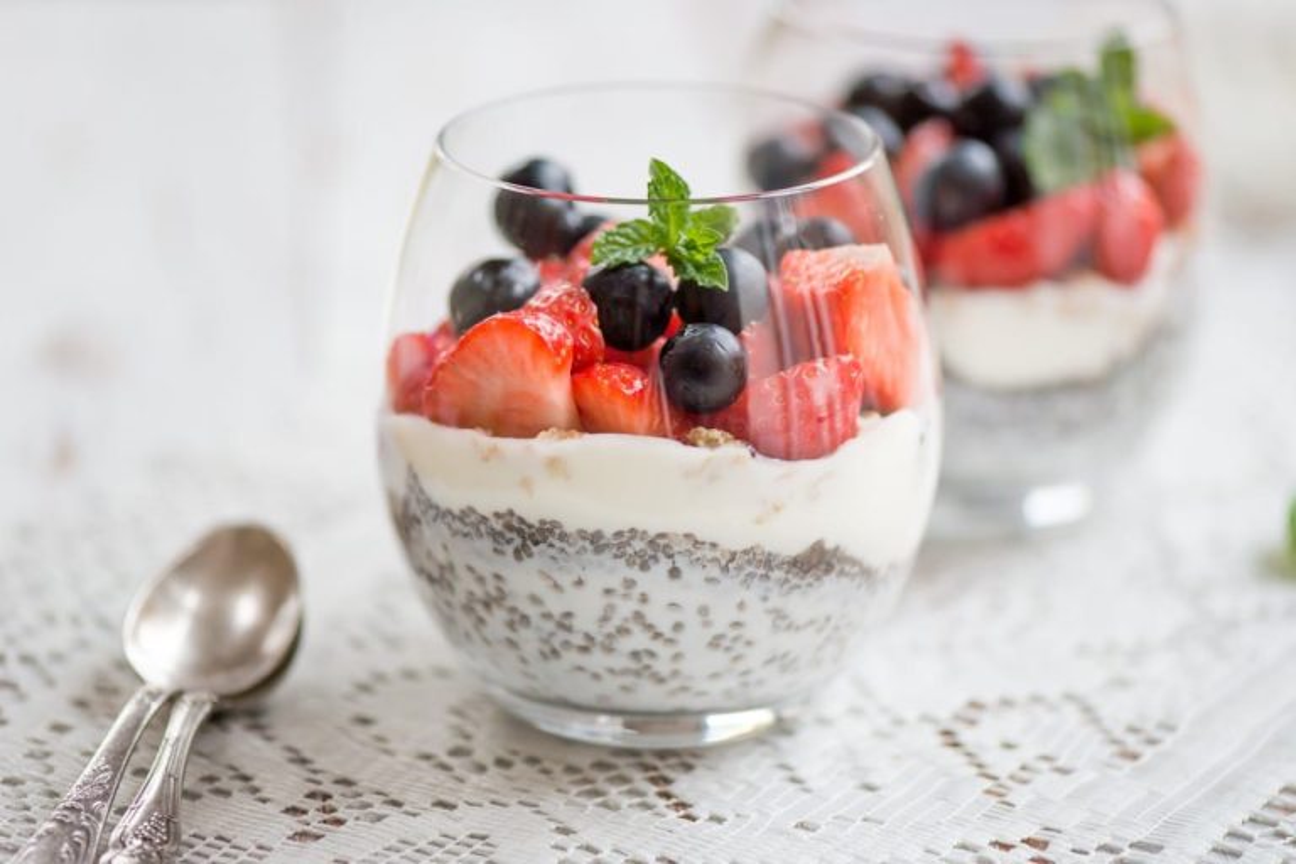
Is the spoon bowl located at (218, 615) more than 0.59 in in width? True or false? True.
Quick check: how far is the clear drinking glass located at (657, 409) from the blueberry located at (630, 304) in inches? Approximately 0.7 in.
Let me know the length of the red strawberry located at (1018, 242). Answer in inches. Approximately 1.3 in.
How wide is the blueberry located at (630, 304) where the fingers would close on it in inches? Approximately 0.5 in.
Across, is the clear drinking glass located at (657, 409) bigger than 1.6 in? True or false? True.
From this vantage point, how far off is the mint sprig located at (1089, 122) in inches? Approximately 20.3 in.
